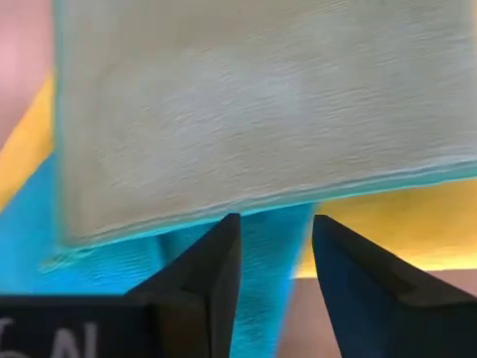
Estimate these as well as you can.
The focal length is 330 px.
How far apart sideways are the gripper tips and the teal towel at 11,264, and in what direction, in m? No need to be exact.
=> left 0.15
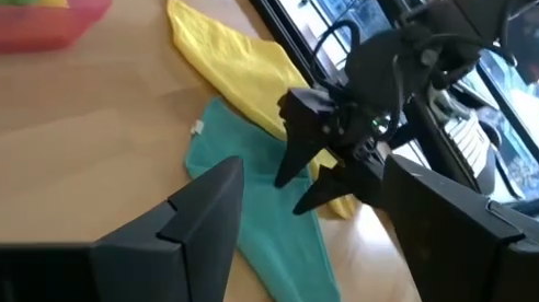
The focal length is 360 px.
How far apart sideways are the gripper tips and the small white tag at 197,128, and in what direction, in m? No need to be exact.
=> left 0.10
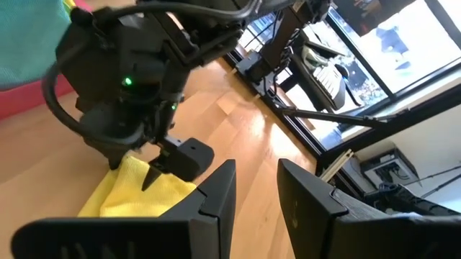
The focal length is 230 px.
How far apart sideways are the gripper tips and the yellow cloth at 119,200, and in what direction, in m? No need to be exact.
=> left 0.17
